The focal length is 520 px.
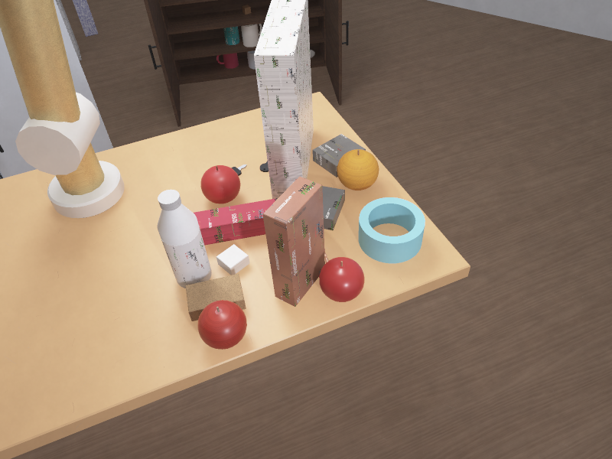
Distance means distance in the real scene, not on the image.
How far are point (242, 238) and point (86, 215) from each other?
0.30 m

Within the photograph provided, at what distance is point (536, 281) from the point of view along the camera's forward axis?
68.29 inches

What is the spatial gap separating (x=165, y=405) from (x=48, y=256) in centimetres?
76.1

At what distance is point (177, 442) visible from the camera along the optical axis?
4.645 ft

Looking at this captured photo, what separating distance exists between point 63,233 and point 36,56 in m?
0.32

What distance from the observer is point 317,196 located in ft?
2.33

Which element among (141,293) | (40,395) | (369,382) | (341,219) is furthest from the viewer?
(369,382)

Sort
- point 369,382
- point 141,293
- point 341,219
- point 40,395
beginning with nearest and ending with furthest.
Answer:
point 40,395 → point 141,293 → point 341,219 → point 369,382

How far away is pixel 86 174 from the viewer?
923 millimetres

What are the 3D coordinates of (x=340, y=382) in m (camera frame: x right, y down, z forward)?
(0.102, 0.449, 1.514)

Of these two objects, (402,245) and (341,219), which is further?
(341,219)

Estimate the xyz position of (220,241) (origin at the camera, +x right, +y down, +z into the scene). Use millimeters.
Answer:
(-146, 20, 888)

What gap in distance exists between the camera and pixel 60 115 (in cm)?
82.8

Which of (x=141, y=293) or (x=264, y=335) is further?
(x=141, y=293)

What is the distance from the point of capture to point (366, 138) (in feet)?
7.64

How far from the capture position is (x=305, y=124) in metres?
0.94

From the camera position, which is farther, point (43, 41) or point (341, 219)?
point (341, 219)

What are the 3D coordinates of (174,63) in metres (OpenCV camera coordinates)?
(-0.670, -0.846, 2.645)

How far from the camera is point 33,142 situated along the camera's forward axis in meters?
0.84

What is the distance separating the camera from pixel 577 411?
142.1 centimetres

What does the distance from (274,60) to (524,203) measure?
1531mm

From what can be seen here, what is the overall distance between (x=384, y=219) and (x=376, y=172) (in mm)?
94

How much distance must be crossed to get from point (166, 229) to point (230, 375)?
923mm
